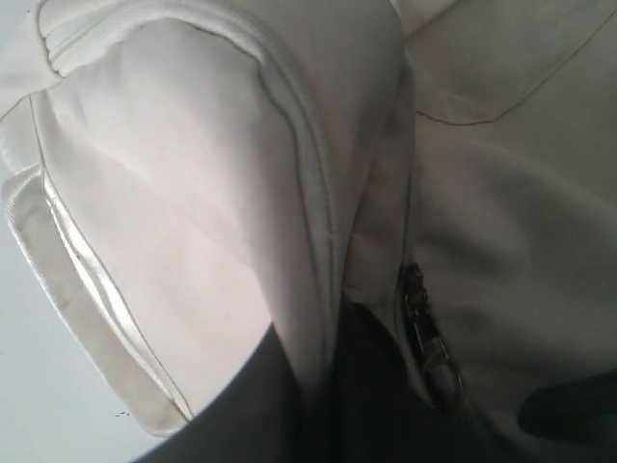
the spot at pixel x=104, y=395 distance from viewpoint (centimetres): 28.0
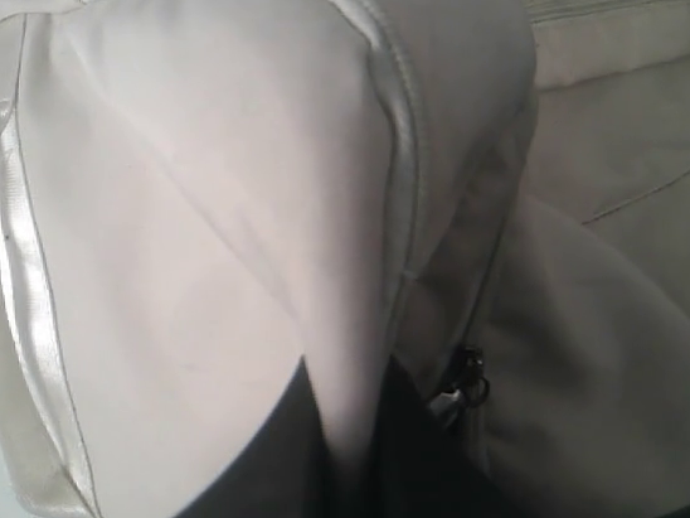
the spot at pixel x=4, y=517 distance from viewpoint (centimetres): 25.2
